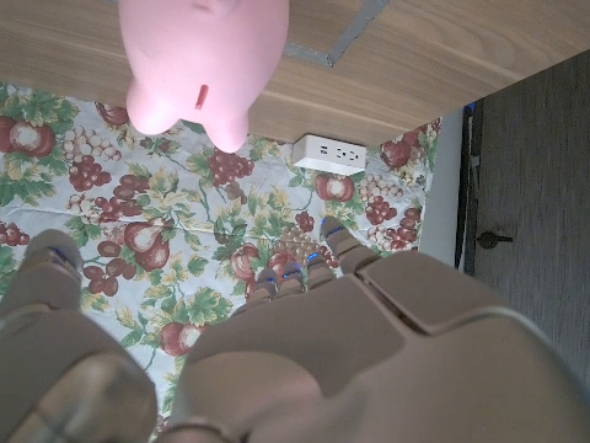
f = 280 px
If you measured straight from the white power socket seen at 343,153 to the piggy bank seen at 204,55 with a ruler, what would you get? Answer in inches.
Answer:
17.1
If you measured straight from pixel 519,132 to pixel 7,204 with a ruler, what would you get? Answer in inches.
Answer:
76.1
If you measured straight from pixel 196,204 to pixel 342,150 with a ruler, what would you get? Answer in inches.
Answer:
12.0
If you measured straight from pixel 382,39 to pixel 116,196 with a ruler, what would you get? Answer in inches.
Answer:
18.1
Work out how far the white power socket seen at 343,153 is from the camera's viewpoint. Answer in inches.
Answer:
22.4
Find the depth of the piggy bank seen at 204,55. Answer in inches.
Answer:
6.5
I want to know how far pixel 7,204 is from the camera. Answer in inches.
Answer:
16.0
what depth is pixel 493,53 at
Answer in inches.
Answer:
12.3
